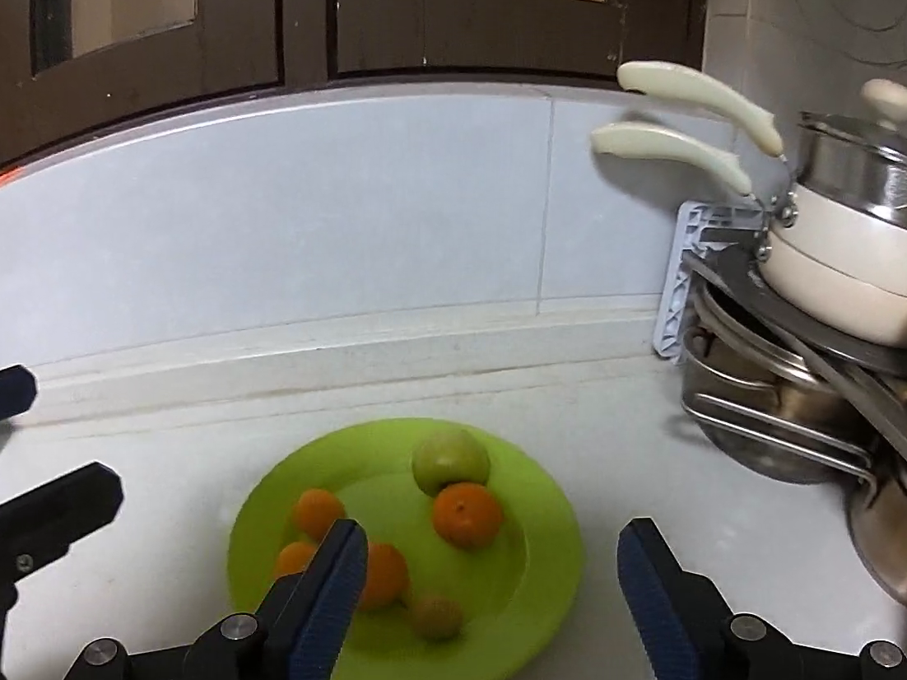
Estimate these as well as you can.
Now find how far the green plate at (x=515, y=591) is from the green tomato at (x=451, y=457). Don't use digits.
Nine centimetres

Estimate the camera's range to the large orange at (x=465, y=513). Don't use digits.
Thirty centimetres

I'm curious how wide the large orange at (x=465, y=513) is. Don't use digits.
Four centimetres

